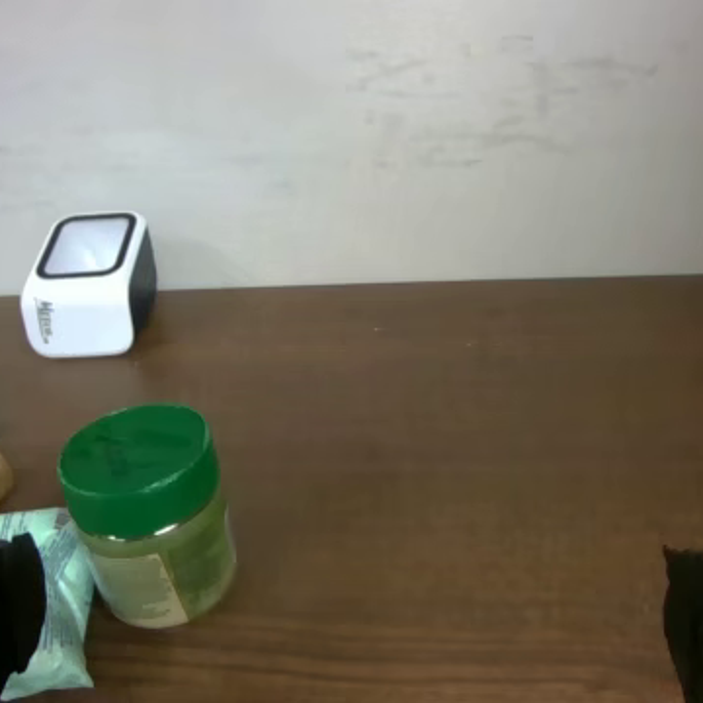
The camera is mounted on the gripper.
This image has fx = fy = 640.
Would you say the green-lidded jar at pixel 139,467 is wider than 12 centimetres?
No
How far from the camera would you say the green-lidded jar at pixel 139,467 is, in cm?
Close to 26.6 centimetres.
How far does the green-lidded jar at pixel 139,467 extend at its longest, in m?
I'd put the green-lidded jar at pixel 139,467 at 0.101 metres.
